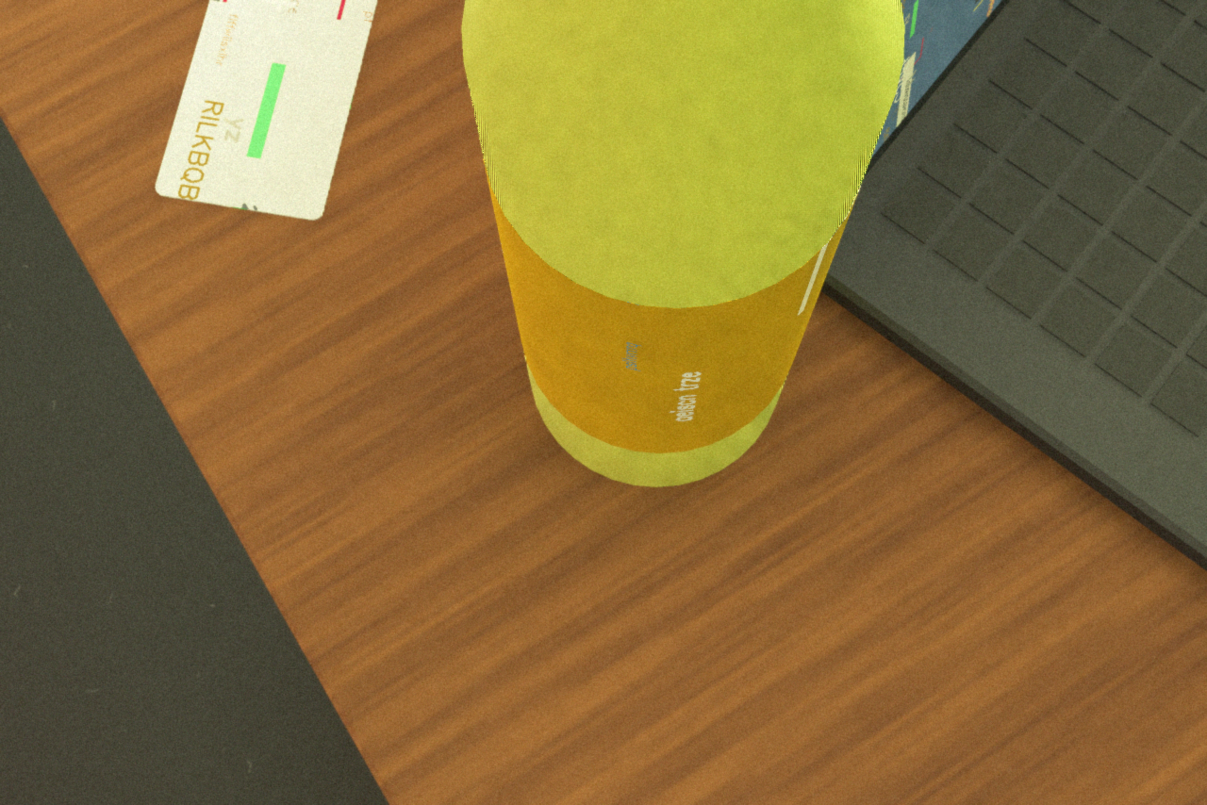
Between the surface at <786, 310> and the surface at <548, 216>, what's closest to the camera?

the surface at <548, 216>

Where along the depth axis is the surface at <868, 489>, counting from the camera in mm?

approx. 404 mm

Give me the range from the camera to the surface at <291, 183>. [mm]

approx. 433 mm

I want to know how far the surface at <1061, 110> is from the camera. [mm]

approx. 423 mm

